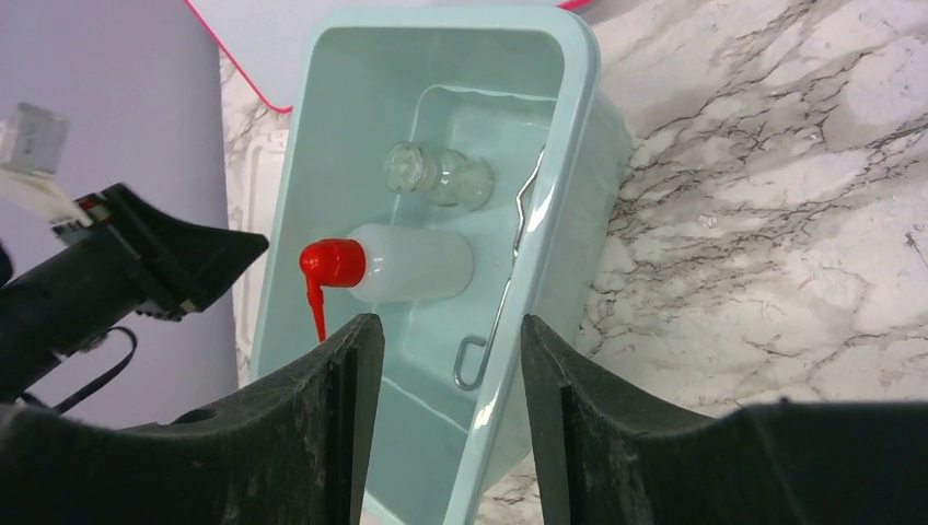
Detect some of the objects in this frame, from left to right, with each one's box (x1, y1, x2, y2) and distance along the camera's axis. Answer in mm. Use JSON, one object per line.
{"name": "white cutting board", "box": [185, 0, 564, 113], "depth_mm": 476}
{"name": "light green plastic bin", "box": [252, 7, 631, 525], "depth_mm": 327}
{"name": "white squeeze bottle", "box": [300, 224, 474, 341], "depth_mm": 330}
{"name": "clear glass jar", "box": [384, 141, 494, 211], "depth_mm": 360}

